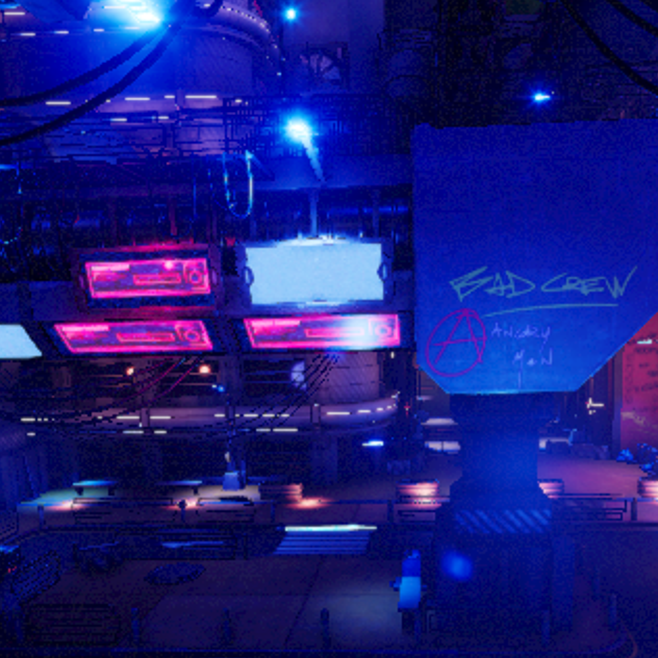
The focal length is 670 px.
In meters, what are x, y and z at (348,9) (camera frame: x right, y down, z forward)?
(1.61, -20.50, 48.47)

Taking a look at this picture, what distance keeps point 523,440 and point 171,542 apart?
56.9 feet

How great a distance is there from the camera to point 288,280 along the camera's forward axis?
656 inches

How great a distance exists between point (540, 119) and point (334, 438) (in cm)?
1998

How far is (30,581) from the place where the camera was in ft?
82.2

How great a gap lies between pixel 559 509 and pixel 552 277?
16982 mm

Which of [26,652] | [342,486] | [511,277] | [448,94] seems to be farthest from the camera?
[448,94]

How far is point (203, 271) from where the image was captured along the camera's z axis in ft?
55.6

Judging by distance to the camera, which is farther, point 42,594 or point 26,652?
point 42,594

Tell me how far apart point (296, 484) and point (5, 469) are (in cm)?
1521

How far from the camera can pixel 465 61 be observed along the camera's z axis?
34331mm

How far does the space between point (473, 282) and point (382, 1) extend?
4037cm

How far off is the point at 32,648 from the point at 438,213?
1672cm

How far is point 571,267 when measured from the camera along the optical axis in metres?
15.7

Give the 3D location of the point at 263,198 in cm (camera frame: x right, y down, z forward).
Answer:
(-162, -321, 1848)

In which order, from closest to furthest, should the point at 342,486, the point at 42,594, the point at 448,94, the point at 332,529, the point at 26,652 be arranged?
1. the point at 26,652
2. the point at 42,594
3. the point at 332,529
4. the point at 342,486
5. the point at 448,94

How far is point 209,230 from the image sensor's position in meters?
17.2

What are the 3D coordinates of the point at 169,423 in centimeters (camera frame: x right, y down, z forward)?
(-889, 562, 3824)

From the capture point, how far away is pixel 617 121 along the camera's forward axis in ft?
51.0

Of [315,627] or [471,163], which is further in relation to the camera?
[315,627]

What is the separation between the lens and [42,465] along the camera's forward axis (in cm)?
3911

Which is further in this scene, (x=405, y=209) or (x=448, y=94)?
(x=448, y=94)

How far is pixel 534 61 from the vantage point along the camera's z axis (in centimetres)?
2768
